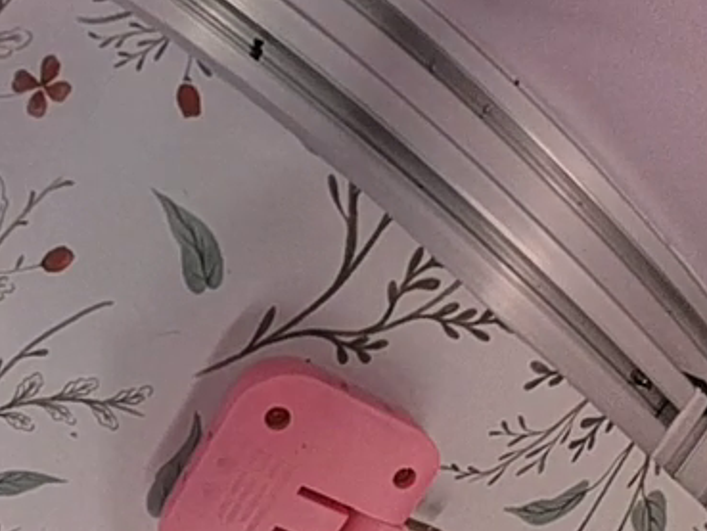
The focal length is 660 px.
Q1. What is the distance between the camera and the spot at pixel [449, 461]?
A. 10 cm
B. 54 cm
C. 18 cm
D. 31 cm
A1. C.

Q2. Camera distance of the spot at pixel [6, 294]?
A. 14 cm
B. 9 cm
C. 24 cm
A2. A.

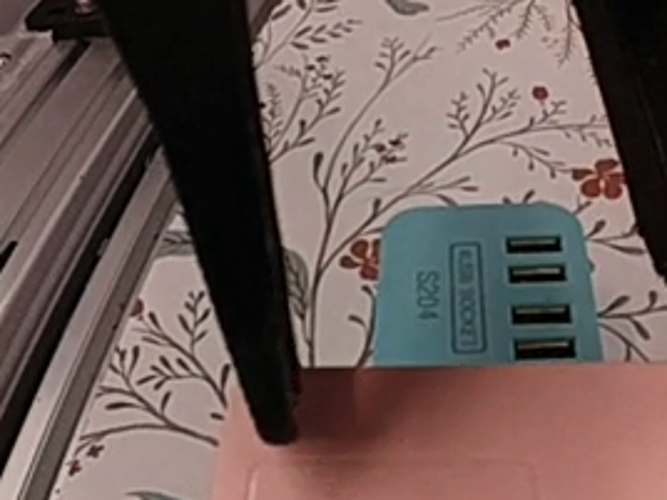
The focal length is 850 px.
Q3. What is the distance between the camera and the spot at pixel [205, 123]?
A. 7 cm
B. 12 cm
A3. A.

Q4. Camera distance of the spot at pixel [434, 103]?
A. 14 cm
B. 29 cm
A4. B.

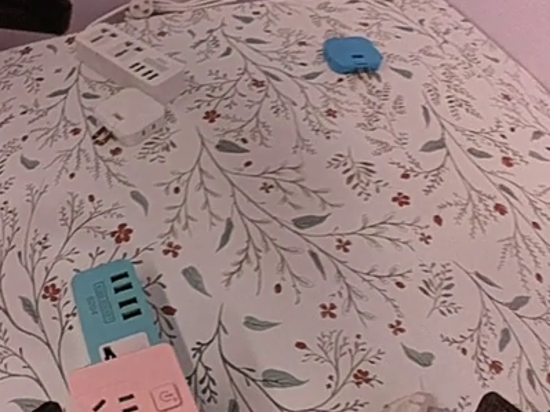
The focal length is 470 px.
Q5. What is the distance between the camera and the spot at pixel [146, 132]?
A. 81 cm
B. 13 cm
C. 24 cm
D. 44 cm
A5. D.

Q6. Camera distance of the spot at pixel [113, 53]?
A. 23 cm
B. 49 cm
A6. B.

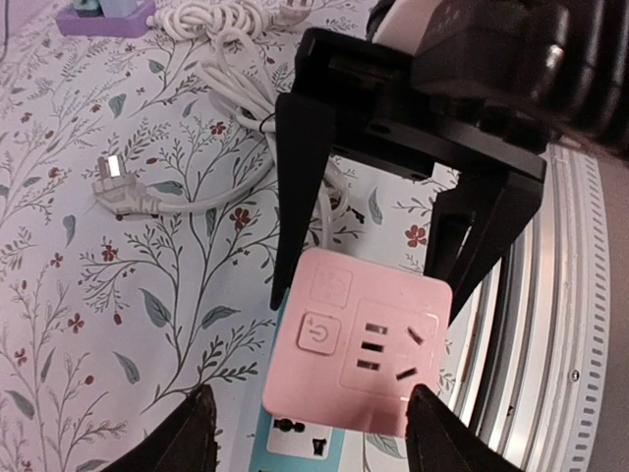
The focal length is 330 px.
Q7. What is the distance between the camera and the spot at pixel [354, 436]?
A. 29 cm
B. 19 cm
A7. B.

Q8. Camera distance of the spot at pixel [364, 353]?
A. 18 cm
B. 10 cm
A8. B.

